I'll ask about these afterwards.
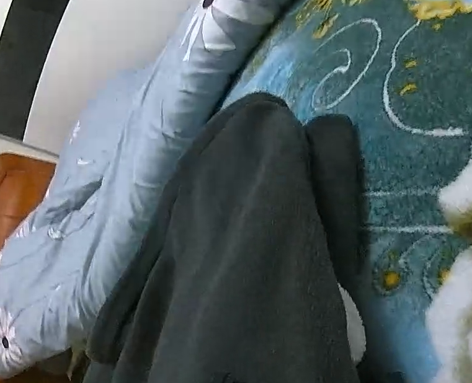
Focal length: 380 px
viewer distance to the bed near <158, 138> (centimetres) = 52.8
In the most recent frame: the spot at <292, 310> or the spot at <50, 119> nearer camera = spot at <292, 310>
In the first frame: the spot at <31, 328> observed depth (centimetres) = 76.5
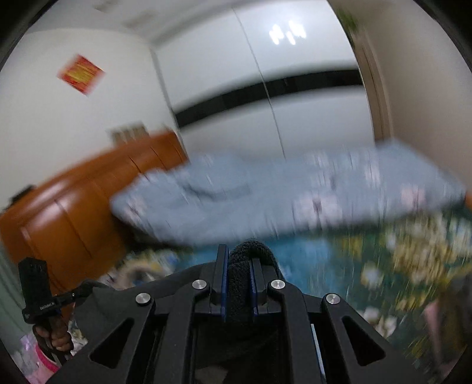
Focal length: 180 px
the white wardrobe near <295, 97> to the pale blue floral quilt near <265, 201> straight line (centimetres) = 124.3
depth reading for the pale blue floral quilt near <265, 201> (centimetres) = 89.5
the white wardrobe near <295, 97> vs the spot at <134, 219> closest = spot at <134, 219>
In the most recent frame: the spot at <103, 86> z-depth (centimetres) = 99.3
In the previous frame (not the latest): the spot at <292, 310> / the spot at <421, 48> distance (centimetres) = 15.6
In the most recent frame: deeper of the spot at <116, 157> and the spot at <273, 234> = spot at <116, 157>
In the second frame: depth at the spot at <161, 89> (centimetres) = 170.4
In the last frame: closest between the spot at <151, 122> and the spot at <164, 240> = spot at <164, 240>
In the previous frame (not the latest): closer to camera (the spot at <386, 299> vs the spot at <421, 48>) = spot at <386, 299>
